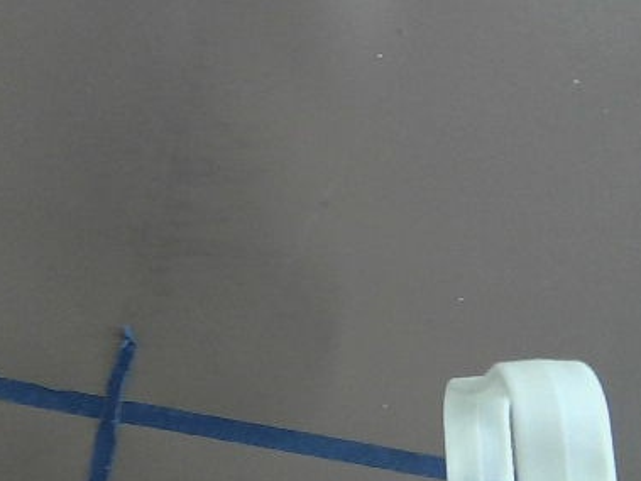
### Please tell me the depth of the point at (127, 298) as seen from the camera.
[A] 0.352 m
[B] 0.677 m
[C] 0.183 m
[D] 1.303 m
A

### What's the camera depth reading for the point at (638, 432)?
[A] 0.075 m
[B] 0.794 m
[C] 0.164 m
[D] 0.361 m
D

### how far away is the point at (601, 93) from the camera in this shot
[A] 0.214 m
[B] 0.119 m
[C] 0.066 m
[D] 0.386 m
D

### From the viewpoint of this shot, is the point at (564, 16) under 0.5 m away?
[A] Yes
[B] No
A

